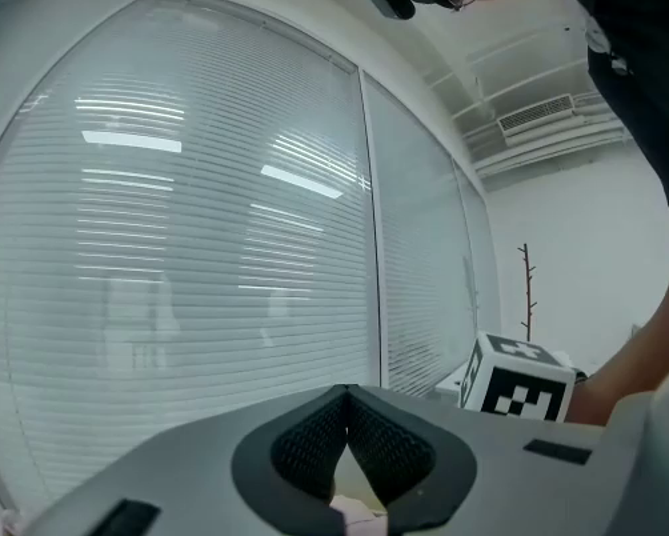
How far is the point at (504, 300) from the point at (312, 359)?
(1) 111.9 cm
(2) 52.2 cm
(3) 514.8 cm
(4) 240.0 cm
4
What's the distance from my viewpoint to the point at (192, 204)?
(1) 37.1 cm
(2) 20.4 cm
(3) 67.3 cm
1
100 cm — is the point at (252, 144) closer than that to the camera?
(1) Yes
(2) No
1
